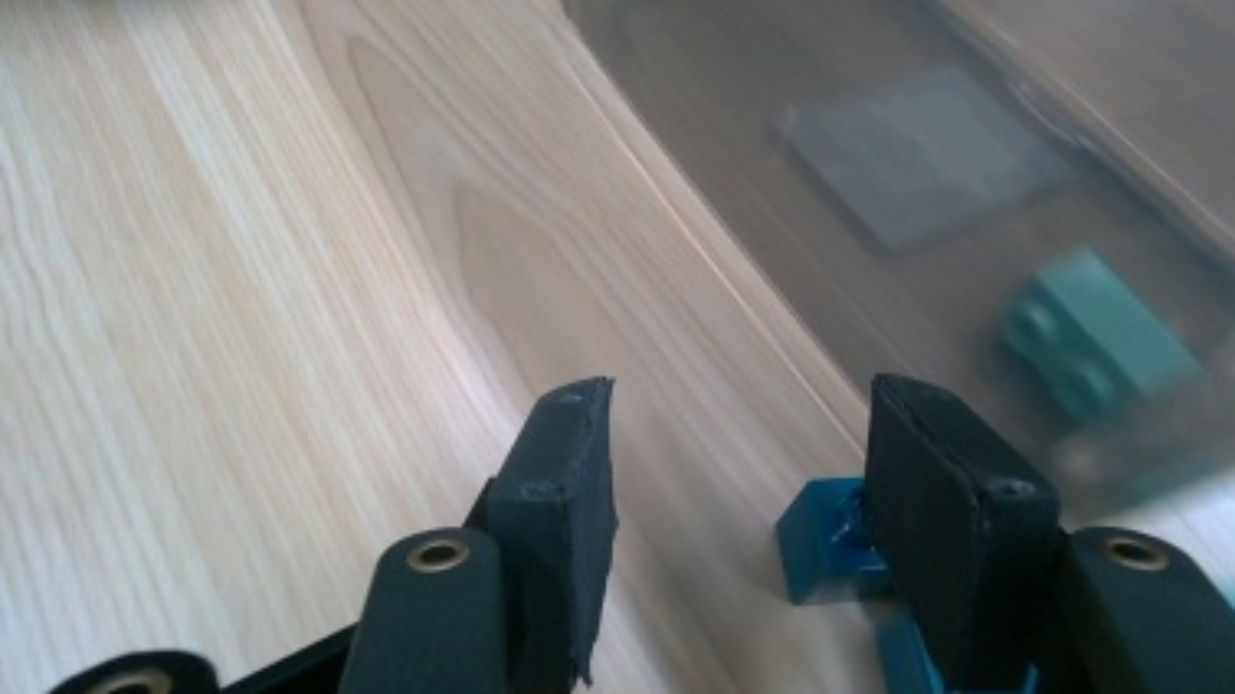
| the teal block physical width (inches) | 1.2 |
